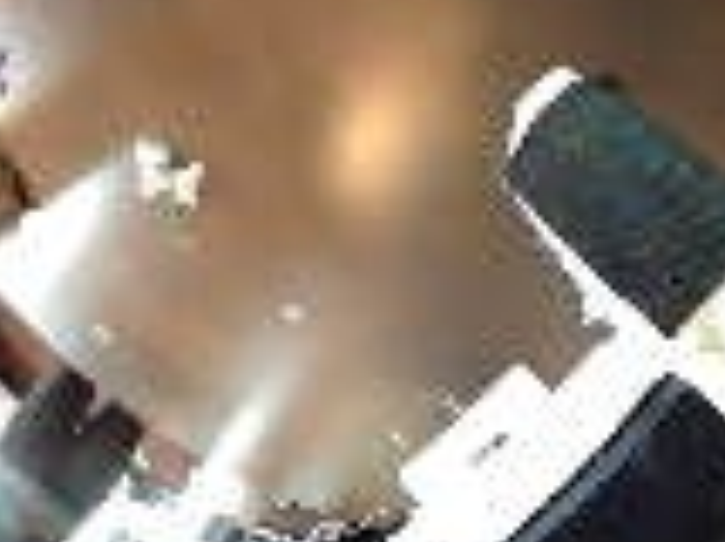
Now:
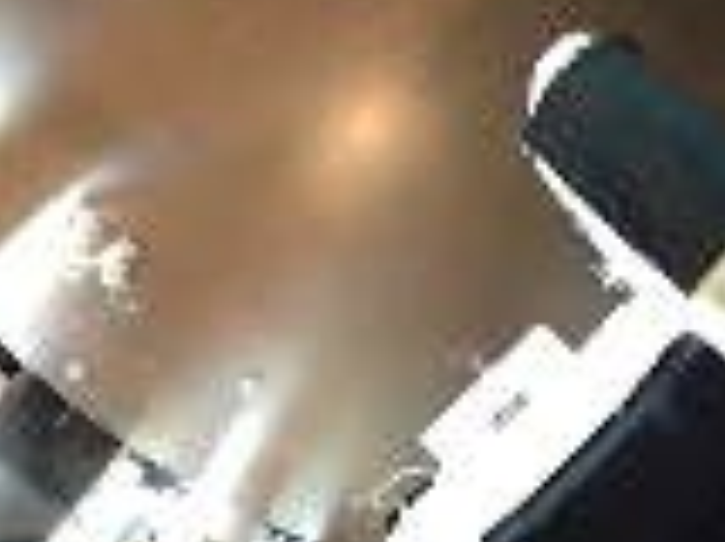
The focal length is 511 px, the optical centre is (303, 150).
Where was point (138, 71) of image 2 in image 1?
[243, 0]
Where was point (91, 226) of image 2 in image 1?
[164, 156]
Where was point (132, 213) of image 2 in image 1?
[208, 138]
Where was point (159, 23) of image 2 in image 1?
out of view
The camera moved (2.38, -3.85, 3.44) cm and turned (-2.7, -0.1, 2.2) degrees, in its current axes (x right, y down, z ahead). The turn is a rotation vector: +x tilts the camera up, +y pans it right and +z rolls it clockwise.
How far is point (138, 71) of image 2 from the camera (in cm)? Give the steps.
In image 1: (243, 0)
Lens distortion: small
Without the rotation = (243, 0) rotated by (2.7, 0.1, -2.2) degrees = (237, -24)
Shift in x = 237 - 138 = 99 px
Pixels from centre = 237 - 303 = -66 px
Depth = (focal length × move right - pixels from centre × move ahead) / shift = (511 × 2.38 - (-66) × 3.44) / 99 = (1216.18 - (-227.04)) / 99 = 1443.22 / 99 = 14.6 cm
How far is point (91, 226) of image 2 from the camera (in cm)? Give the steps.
In image 1: (164, 156)
Lens distortion: too large to triangulate
Depth by eye ≈ 20.8 cm
